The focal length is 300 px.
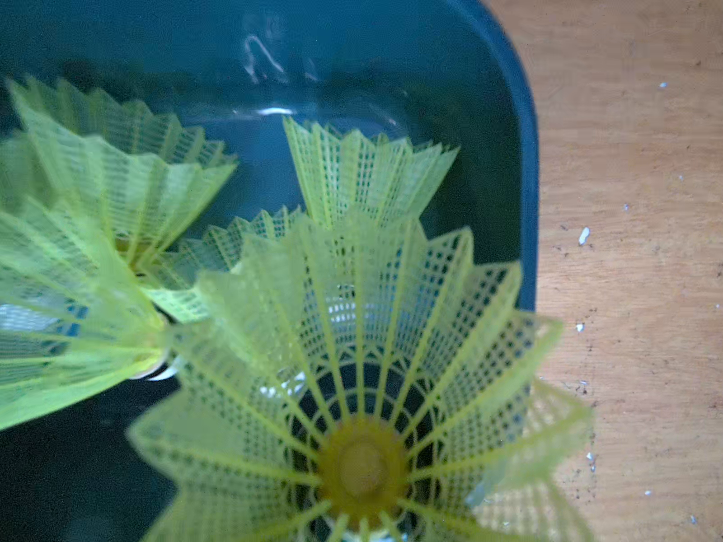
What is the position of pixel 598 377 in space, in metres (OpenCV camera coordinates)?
(0.127, 0.053, 0.170)

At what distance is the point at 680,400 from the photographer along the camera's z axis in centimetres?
17.5

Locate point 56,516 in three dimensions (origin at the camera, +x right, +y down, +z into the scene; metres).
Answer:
(-0.120, 0.090, 0.114)

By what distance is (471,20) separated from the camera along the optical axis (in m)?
0.08

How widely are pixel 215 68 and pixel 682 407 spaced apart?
279 millimetres

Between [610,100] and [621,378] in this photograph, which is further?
[621,378]

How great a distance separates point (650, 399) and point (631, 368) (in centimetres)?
2.1

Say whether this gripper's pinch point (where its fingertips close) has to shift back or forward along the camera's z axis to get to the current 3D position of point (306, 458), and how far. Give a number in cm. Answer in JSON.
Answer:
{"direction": "back", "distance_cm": 1.8}

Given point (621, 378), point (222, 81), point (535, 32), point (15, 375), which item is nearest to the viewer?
point (15, 375)

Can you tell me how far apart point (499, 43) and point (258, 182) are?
0.10 meters

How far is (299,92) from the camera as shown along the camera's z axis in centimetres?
12.6

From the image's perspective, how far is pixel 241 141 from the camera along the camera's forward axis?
0.433 feet

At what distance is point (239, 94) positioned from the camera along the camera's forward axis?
0.404 ft

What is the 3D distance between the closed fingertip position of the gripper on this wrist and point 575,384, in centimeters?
14.0

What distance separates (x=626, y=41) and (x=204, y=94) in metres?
0.19

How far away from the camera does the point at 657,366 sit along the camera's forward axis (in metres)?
0.17

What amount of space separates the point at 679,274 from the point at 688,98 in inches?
3.18

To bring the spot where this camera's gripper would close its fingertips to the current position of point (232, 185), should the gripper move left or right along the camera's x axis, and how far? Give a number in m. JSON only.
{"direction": "left", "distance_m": 0.055}

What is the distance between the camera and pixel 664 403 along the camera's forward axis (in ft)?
0.57

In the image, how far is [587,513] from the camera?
181 mm

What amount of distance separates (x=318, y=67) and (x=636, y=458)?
0.821ft

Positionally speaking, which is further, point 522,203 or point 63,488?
point 63,488

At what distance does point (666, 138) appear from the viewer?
0.15 meters

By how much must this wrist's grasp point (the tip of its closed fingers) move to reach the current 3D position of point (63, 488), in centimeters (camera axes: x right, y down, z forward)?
(-12.1, 3.4, 2.6)

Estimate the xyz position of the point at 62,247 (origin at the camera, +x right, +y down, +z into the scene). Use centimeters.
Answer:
(-9.3, -0.7, 9.0)

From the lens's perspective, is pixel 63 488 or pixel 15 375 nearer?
pixel 15 375

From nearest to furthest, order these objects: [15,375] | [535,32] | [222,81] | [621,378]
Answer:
[15,375], [222,81], [535,32], [621,378]
